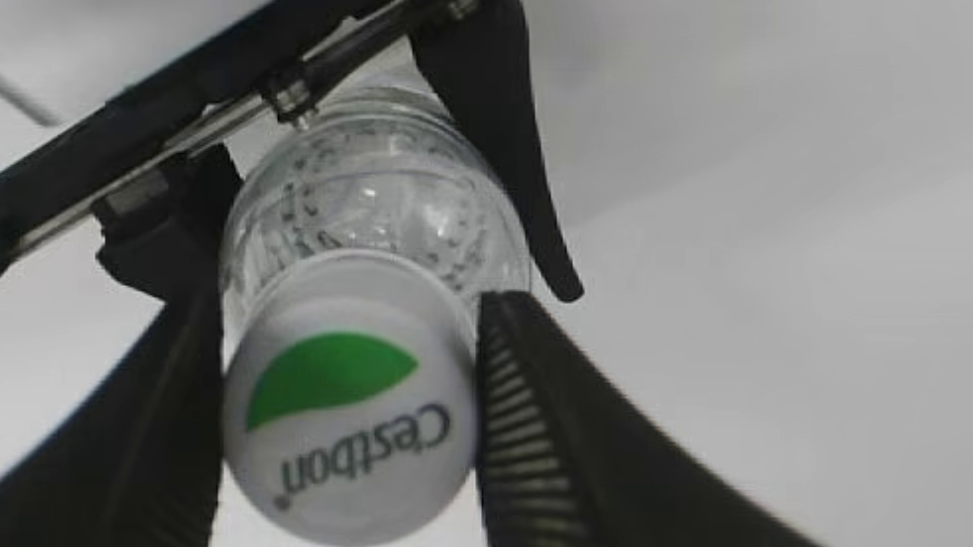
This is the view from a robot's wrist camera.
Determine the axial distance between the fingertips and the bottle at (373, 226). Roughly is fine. 2 inches
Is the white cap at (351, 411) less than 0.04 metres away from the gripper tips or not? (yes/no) Yes
